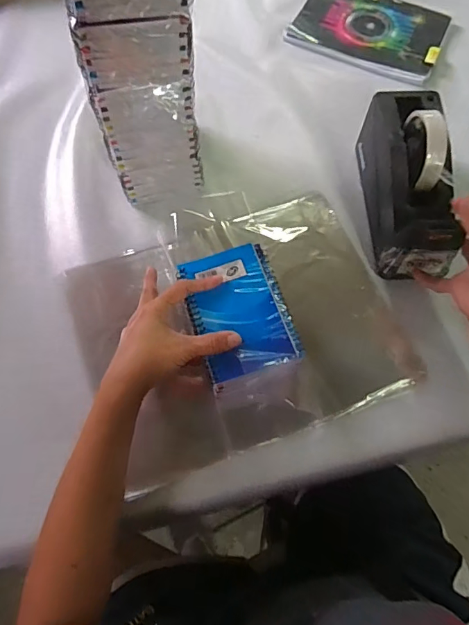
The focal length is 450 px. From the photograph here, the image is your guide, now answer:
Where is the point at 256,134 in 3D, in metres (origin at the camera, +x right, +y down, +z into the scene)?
(0.030, -0.244, 0.613)

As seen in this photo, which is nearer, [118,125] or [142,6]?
[142,6]

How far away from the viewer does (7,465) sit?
1.474 feet

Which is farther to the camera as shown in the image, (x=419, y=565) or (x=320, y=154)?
(x=320, y=154)

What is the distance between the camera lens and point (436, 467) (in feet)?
3.97

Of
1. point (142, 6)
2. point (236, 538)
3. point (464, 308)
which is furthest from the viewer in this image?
point (236, 538)

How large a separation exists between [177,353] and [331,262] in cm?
23.1

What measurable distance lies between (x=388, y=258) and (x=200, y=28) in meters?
0.45

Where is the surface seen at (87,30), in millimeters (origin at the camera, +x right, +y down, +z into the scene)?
(-116, -223, 354)

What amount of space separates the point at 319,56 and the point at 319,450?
0.55m

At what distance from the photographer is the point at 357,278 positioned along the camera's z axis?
0.52 meters

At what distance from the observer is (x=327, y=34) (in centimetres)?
66.7

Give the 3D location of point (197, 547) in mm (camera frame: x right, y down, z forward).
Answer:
(-89, 564, 1076)

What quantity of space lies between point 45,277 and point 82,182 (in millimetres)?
152

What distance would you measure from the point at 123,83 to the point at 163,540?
968 mm

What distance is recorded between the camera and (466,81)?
2.102 ft

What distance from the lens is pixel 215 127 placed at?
2.005 ft

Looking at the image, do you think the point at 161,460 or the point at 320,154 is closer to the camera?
the point at 161,460

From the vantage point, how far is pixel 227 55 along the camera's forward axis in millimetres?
648

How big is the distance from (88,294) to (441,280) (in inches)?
14.84

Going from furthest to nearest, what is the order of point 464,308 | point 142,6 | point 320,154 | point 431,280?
point 320,154, point 431,280, point 464,308, point 142,6

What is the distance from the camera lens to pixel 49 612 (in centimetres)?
34.3

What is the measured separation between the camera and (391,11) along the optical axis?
2.257ft
